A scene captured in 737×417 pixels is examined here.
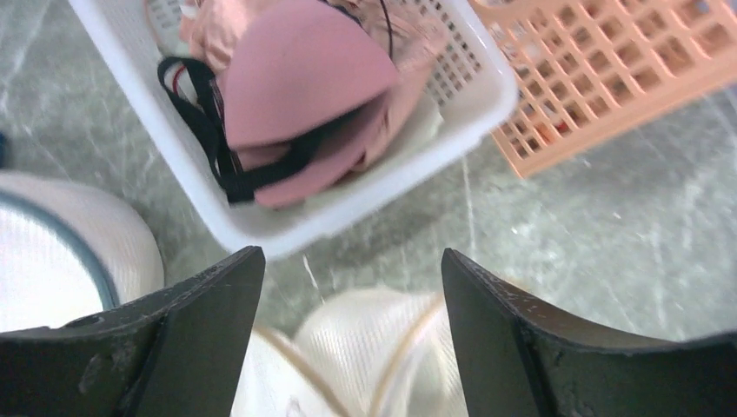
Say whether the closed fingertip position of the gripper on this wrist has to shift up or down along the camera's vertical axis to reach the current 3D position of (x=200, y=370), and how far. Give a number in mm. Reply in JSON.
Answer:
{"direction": "down", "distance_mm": 23}

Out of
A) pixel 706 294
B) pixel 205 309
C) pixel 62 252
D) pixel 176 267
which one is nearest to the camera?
pixel 205 309

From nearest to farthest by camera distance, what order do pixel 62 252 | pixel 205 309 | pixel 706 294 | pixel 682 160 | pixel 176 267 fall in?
pixel 205 309 → pixel 62 252 → pixel 176 267 → pixel 706 294 → pixel 682 160

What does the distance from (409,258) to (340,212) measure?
13.5cm

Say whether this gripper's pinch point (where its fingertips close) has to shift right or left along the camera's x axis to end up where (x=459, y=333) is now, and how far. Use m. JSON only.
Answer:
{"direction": "right", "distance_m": 0.035}

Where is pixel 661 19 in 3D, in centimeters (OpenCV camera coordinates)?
(17.7, -11.5, 22.4)

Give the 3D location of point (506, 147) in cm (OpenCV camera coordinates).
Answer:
(14.9, -6.8, 40.1)

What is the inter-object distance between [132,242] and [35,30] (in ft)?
0.842

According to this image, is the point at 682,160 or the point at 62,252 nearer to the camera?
the point at 62,252

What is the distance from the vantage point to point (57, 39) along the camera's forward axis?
34.3 cm

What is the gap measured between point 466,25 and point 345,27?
110 mm

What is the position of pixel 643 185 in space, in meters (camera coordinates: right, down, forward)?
(0.328, -0.030, 0.441)

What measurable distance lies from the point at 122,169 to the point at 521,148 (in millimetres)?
383

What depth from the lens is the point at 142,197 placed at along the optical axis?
0.332m

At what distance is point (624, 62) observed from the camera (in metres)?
0.253

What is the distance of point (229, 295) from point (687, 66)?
0.283 metres

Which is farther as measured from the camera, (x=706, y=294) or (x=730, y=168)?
(x=730, y=168)

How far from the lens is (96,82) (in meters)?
0.342

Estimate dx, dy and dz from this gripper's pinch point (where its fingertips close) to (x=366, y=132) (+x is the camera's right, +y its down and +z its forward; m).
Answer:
(0.005, -0.075, 0.127)

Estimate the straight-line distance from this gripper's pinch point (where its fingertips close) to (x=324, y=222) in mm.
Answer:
107

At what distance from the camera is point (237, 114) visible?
26.0 centimetres

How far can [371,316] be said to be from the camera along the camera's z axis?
22.7cm

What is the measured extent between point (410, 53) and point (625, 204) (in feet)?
1.062

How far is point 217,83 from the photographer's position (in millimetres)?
286

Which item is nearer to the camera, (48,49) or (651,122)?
(48,49)

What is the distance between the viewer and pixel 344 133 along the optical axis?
281 mm

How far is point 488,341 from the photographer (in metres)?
0.093
